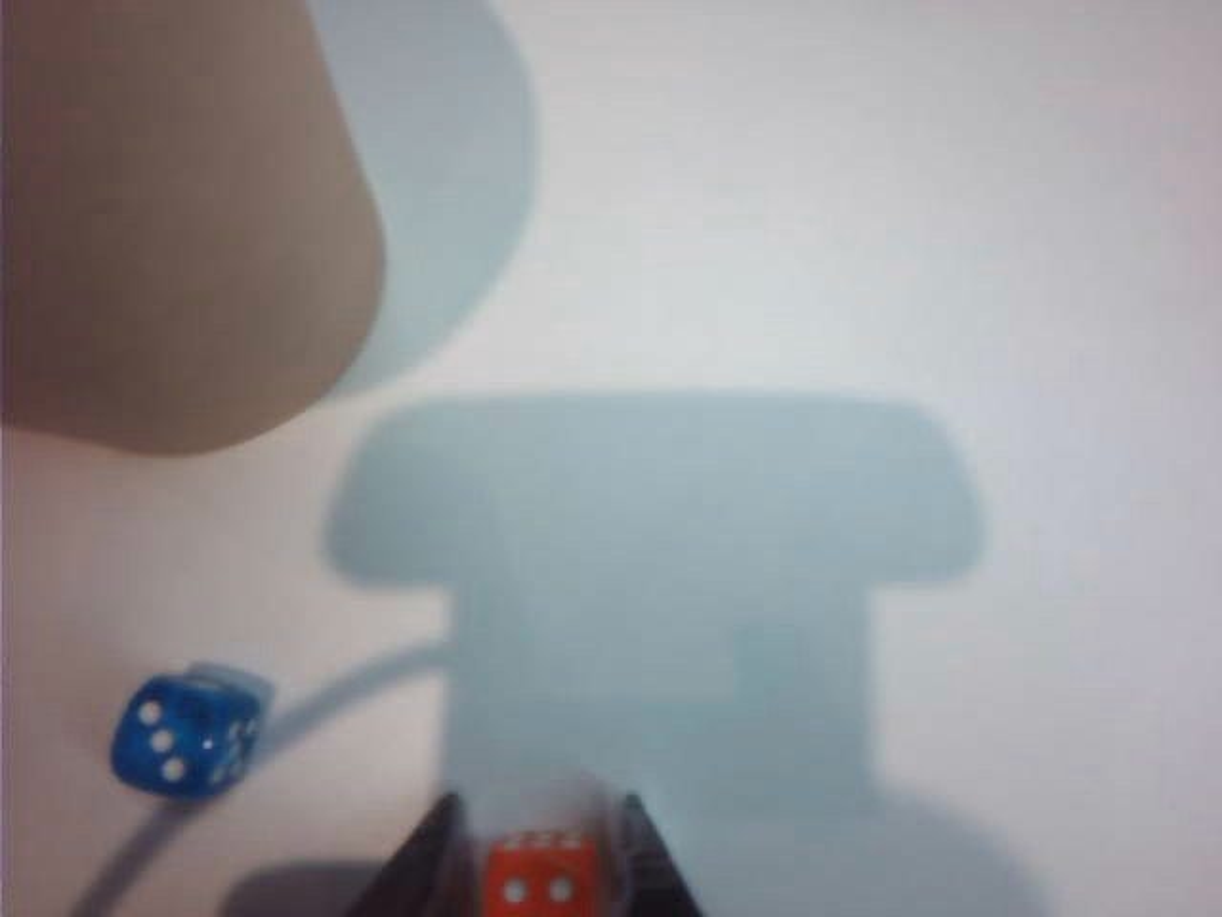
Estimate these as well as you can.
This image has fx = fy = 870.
Side to side, the width of the die @ [188, 726] is about 15 mm.
The die @ [188, 726] has a depth from the camera of 101 mm.
